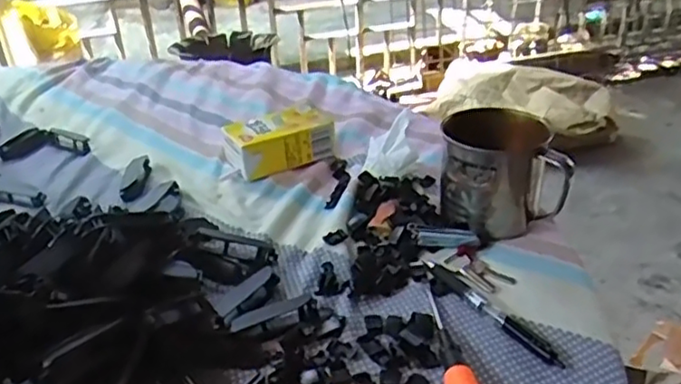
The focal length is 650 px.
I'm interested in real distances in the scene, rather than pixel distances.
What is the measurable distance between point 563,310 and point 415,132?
0.350 metres

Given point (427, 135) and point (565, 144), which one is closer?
point (427, 135)

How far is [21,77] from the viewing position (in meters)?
0.996

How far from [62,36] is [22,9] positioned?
21.0 centimetres

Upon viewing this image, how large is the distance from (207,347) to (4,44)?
2413mm

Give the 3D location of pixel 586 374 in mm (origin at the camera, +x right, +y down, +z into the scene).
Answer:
(163, 121, 431)

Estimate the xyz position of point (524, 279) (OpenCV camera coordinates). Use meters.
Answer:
(0.149, 0.071, 0.525)

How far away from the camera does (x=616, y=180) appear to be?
2.203 m

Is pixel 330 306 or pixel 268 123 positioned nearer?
pixel 330 306

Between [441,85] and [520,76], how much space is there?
14.79 inches

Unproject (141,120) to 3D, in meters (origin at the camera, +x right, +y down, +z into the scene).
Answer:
(-0.252, -0.091, 0.822)

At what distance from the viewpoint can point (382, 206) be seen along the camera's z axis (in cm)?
60.8

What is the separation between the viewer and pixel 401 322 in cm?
47.8

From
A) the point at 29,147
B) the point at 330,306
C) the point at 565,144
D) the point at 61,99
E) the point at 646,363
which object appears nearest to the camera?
the point at 330,306

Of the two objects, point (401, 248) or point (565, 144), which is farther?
point (565, 144)

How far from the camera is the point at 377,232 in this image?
582 millimetres

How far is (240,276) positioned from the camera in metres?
0.517

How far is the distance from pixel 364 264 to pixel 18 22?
2.375 m

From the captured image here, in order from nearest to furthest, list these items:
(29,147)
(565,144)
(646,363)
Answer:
(29,147), (646,363), (565,144)

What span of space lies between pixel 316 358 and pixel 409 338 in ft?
0.218

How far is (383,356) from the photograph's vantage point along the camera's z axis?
0.449 metres

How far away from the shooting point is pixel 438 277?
0.523 m

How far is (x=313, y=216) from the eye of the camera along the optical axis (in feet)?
2.016
